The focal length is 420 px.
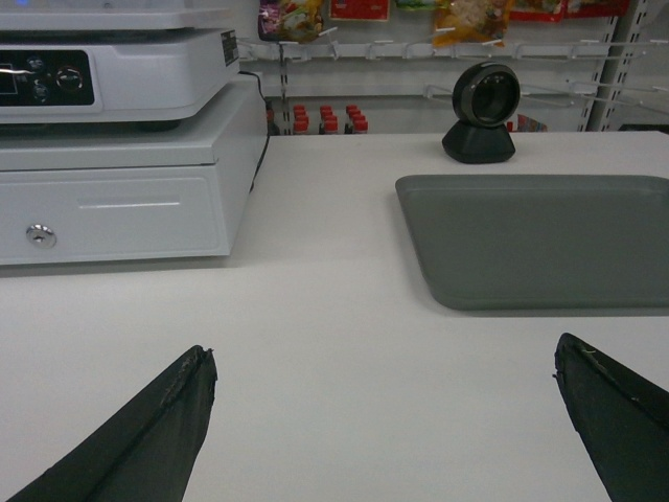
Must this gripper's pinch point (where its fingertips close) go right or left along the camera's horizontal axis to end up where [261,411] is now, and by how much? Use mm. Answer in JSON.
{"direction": "left", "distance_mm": 55}

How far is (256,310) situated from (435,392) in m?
0.15

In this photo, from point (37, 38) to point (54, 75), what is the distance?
0.03 metres

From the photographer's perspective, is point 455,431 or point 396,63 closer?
point 455,431

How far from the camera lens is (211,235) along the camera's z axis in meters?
0.36

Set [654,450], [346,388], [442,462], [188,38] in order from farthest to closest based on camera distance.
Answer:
[188,38]
[346,388]
[442,462]
[654,450]

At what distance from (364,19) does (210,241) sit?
96.1 cm

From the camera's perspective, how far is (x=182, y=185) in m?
0.34

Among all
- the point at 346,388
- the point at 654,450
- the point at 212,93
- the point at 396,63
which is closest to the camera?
the point at 654,450

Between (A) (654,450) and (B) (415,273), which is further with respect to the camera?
(B) (415,273)

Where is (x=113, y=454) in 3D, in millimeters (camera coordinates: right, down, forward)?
(-36, 31, 67)

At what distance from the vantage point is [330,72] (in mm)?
1185

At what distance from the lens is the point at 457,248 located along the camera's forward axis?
0.41m

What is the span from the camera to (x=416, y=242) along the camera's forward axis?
0.40m

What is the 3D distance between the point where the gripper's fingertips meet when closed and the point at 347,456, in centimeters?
14.6

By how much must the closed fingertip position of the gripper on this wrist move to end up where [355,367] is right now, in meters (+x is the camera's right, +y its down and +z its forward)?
(0.001, 0.049, 0.177)

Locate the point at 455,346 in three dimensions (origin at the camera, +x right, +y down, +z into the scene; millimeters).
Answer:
(80, 62, 293)

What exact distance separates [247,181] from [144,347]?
0.25 metres

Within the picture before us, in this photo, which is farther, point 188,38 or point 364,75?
point 364,75

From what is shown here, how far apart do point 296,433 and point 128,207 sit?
22.9 centimetres

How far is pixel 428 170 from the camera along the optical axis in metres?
0.61

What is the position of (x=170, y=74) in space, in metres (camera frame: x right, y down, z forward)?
(-0.124, -0.134, 0.307)

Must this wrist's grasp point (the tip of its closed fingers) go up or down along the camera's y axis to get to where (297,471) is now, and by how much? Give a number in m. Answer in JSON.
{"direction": "down", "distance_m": 0.086}

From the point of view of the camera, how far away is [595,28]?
1.17 m

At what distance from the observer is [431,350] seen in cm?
29.0

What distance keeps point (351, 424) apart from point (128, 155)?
254mm

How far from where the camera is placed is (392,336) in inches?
11.94
